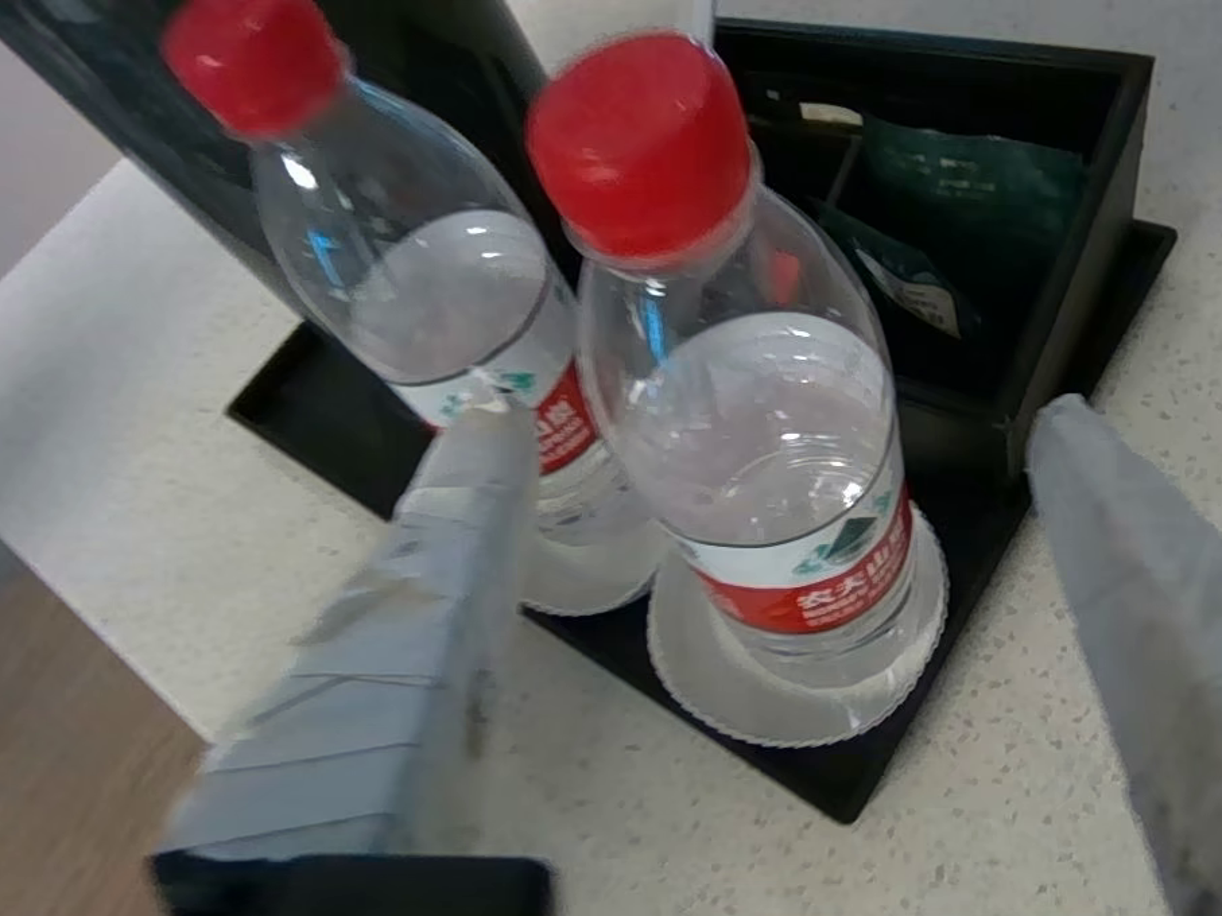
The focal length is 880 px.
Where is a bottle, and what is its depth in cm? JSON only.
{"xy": [732, 345], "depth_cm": 15.6}
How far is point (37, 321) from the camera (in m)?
0.551
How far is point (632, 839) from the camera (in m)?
0.287
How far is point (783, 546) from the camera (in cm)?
18.8
